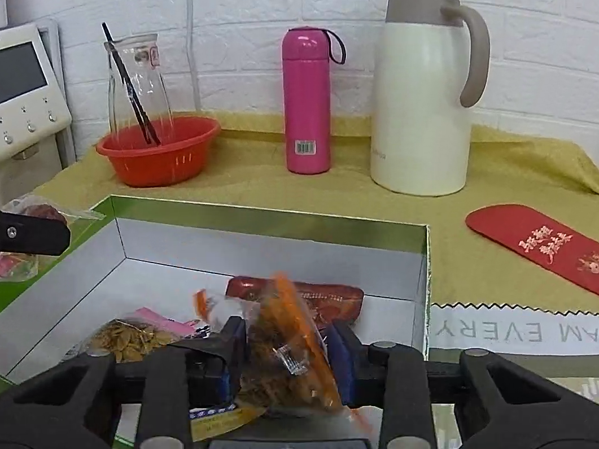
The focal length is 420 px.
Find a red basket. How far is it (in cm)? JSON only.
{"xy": [141, 164], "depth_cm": 53.1}
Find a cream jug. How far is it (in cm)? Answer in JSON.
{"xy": [433, 44], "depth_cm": 43.0}
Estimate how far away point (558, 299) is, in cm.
30.2
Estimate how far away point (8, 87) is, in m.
0.584
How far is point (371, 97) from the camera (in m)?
0.589
